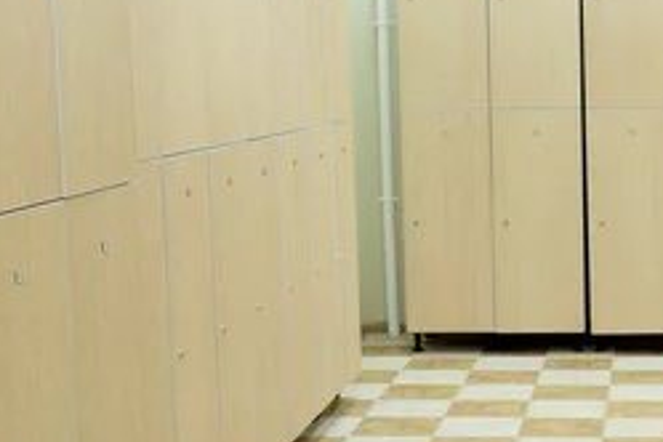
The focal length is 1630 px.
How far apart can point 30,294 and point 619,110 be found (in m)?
5.65

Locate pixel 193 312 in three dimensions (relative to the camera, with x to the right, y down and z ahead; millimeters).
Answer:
(-426, 285, 5123)

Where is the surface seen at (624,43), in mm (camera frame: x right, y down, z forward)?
(1501, -910, 8308)

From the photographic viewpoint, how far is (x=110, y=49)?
3609 millimetres

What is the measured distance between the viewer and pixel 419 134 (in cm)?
863

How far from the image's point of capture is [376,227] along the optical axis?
9.23 m

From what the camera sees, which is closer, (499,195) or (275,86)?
(275,86)

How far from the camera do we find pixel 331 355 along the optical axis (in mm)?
7081

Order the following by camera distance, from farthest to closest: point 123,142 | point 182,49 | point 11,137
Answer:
point 182,49 → point 123,142 → point 11,137

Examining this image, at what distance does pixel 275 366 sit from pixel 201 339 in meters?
0.98

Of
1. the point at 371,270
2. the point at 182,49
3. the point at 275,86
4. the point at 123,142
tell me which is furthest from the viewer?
the point at 371,270

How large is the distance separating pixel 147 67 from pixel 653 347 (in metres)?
4.64

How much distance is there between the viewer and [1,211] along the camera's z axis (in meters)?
3.00

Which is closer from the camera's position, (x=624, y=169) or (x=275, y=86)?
(x=275, y=86)

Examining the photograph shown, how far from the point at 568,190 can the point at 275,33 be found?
2.75 meters

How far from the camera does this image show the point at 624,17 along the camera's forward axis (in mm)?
8286

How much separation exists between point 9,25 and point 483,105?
5.67 metres

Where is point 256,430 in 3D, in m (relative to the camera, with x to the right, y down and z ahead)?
(-0.26, 0.74, 5.86)

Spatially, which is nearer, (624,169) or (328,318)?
(328,318)

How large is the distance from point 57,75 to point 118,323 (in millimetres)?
630

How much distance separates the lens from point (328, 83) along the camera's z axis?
23.3ft

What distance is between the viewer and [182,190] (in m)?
5.02

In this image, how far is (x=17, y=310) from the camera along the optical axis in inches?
121
